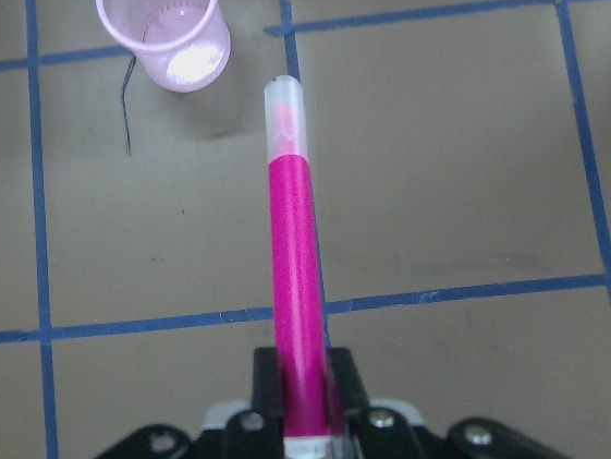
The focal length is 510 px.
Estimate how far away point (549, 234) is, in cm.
42.2
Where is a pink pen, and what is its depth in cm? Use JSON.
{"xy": [300, 341], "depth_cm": 15.0}
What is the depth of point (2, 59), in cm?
47.5
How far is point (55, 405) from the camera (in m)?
0.435
